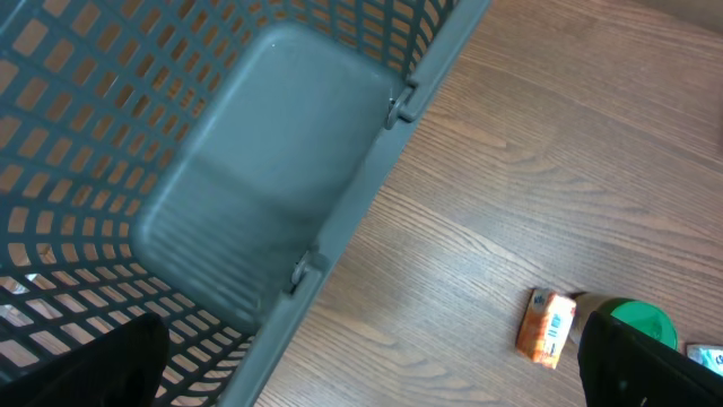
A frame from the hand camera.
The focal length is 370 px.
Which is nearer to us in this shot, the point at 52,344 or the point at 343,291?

the point at 52,344

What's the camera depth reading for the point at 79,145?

roughly 13.3 inches

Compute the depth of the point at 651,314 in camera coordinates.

roughly 13.6 inches

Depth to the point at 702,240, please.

roughly 17.0 inches

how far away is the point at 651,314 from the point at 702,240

roughly 6.5 inches

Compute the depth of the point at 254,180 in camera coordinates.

roughly 17.9 inches

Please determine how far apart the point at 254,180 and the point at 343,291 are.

roughly 6.9 inches

